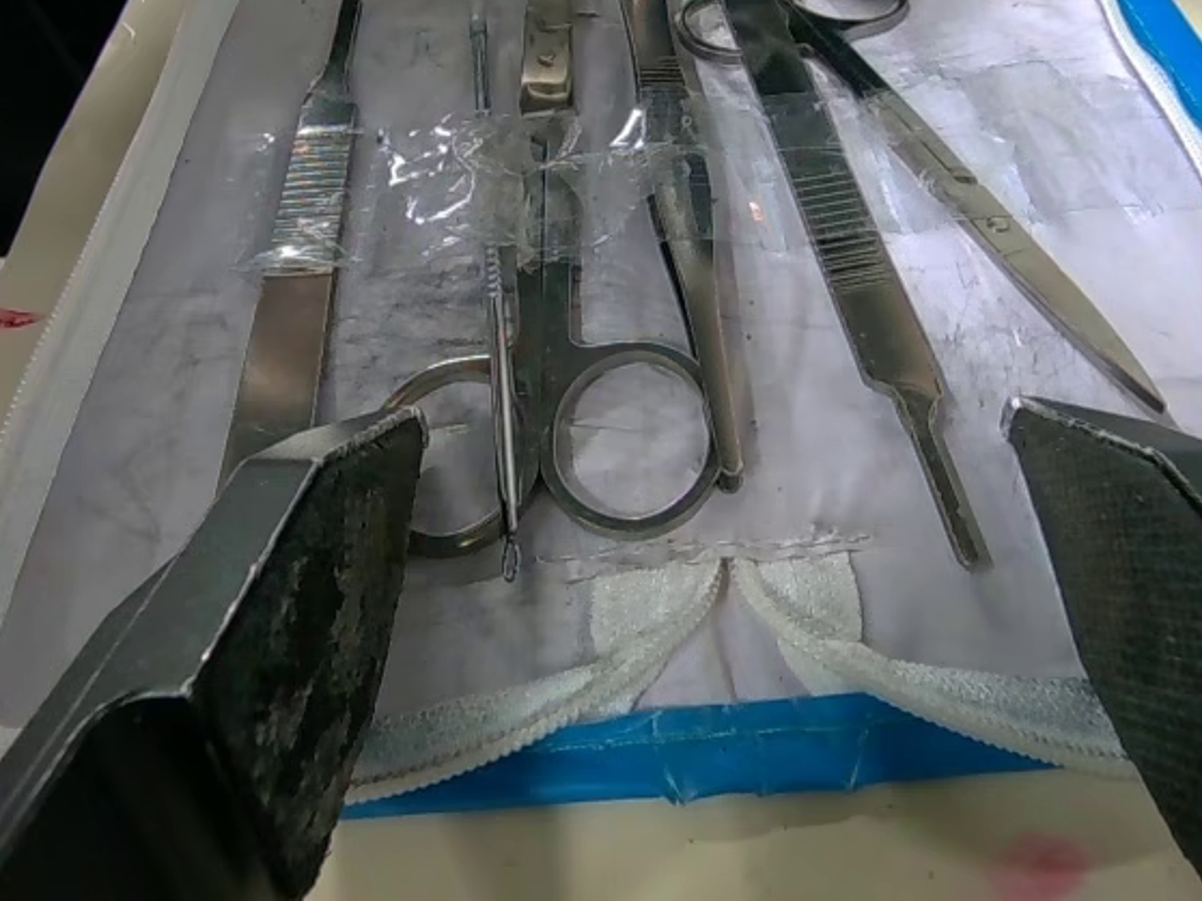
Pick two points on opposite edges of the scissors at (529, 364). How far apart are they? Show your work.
Real size ≈ 3.4 cm
Edges: (400, 386), (664, 342)
Size in the image = sqrt((664 - 400)^2 + (386 - 342)^2) = 268 px
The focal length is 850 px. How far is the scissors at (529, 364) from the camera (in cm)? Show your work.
Depth = focal length * real size / size in the image = 850 * 3.4 / 268 = 10.8 cm
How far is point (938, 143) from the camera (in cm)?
13.1
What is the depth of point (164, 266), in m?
0.122
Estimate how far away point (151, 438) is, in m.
0.103
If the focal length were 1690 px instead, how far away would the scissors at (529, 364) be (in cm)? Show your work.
Depth = focal length * real size / size in the image = 1690 * 3.4 / 268 = 21.4 cm
